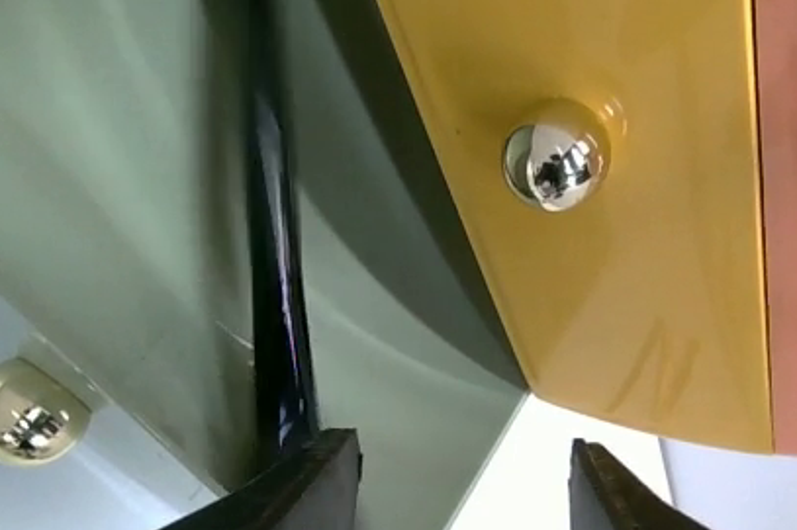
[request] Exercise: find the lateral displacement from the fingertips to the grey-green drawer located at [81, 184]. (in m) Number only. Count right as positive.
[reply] -0.10
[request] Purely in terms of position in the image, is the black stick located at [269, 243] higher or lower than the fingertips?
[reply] higher
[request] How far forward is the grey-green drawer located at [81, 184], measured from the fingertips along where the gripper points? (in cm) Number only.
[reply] 8
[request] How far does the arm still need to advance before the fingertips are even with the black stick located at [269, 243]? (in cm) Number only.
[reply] 10
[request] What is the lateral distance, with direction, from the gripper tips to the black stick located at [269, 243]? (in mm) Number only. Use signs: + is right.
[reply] -62
